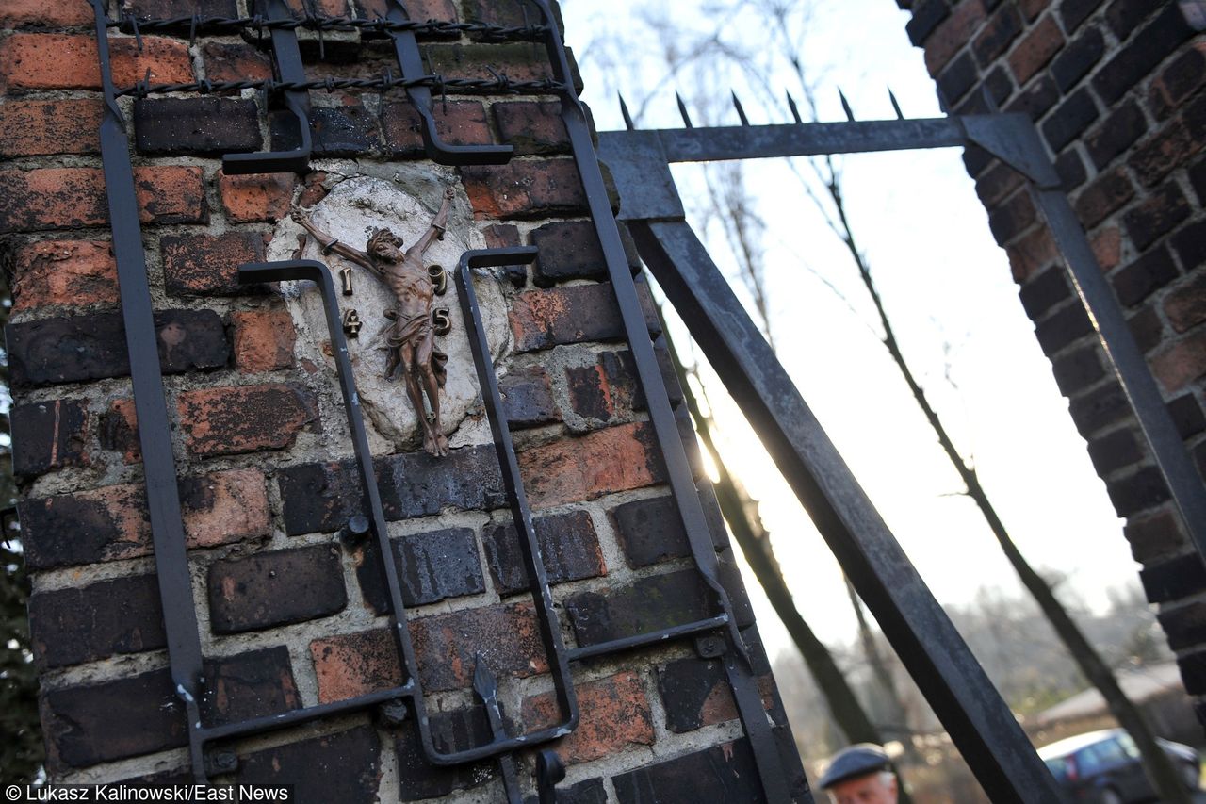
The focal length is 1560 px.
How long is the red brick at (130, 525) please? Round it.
0.2 m
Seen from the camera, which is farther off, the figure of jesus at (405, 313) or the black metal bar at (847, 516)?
the black metal bar
